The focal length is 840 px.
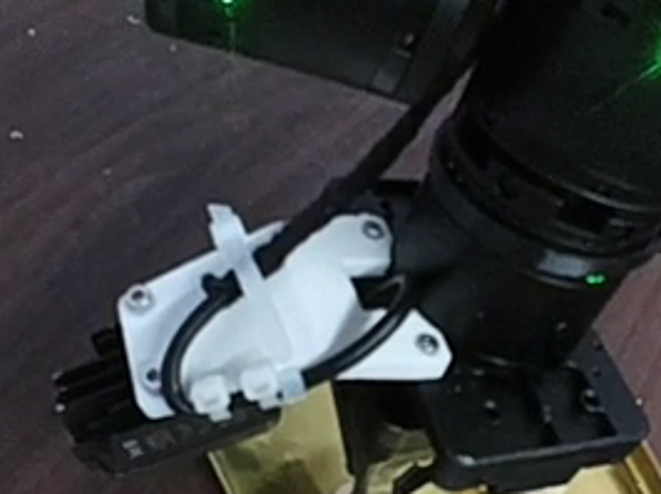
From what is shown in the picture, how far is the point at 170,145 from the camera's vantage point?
412 mm

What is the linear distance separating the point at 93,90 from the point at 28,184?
74mm

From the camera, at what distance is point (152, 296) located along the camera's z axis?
205 millimetres

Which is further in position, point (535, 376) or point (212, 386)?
point (535, 376)

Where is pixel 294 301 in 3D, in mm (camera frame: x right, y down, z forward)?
(-9, 13, 200)

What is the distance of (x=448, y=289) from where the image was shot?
19.7cm

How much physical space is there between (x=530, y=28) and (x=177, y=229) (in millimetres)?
242

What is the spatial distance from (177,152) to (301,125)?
0.069 m

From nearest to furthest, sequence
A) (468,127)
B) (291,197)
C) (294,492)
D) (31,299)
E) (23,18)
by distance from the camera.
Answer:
(468,127)
(294,492)
(31,299)
(291,197)
(23,18)

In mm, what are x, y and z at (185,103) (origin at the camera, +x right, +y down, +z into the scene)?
(-76, -77, 434)

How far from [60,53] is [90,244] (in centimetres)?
14.1

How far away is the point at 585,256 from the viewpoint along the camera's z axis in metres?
0.180

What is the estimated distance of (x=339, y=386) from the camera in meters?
0.243

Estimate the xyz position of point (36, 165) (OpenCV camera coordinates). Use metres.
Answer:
(-0.142, -0.043, 0.389)

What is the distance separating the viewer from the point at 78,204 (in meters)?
0.378

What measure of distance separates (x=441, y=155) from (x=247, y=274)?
0.054 metres

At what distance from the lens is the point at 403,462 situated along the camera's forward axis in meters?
0.218

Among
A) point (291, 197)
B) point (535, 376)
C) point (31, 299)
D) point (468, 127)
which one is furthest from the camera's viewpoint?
point (291, 197)

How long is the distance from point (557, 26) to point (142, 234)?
254 mm

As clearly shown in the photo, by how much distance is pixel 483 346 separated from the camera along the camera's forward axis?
7.93 inches

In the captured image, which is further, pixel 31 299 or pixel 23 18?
pixel 23 18

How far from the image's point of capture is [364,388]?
0.735ft

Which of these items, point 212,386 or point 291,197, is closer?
point 212,386
